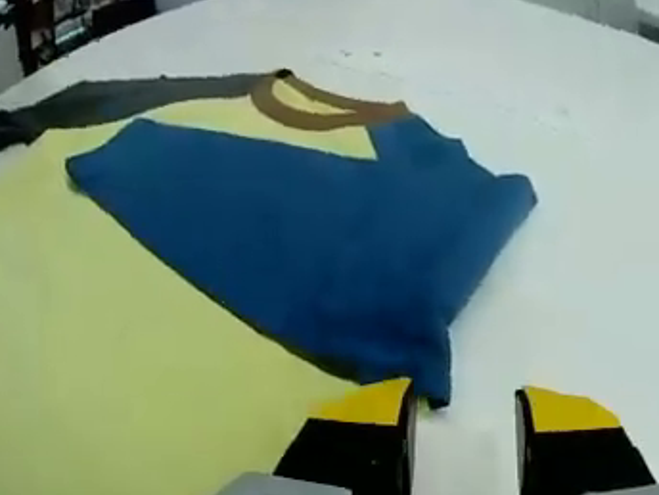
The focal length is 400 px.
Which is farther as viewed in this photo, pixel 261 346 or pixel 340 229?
pixel 340 229

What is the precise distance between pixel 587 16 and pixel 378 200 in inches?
95.87

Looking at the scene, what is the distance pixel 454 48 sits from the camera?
0.414 metres

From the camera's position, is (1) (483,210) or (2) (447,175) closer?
(1) (483,210)

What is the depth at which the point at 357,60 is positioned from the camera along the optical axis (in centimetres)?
38.2

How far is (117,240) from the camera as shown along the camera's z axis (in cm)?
21.1

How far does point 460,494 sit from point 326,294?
9.6cm

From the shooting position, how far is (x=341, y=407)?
0.098 m

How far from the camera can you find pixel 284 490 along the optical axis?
0.065 m

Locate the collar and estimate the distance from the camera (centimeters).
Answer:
[324,104], 29.8 centimeters

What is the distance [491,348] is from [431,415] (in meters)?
0.040

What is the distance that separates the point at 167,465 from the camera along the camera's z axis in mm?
128

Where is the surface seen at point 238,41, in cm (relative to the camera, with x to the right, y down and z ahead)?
(-13.0, -24.6, 45.3)

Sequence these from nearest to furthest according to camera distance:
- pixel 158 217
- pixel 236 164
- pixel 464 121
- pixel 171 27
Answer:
pixel 158 217, pixel 236 164, pixel 464 121, pixel 171 27

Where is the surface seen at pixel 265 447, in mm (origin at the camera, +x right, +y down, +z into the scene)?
(-28, 71, 133)

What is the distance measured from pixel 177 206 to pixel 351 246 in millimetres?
108

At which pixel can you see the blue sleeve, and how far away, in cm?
(313, 238), 19.9 cm

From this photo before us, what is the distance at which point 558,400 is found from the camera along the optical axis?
9.0 cm

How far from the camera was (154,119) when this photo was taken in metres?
0.301
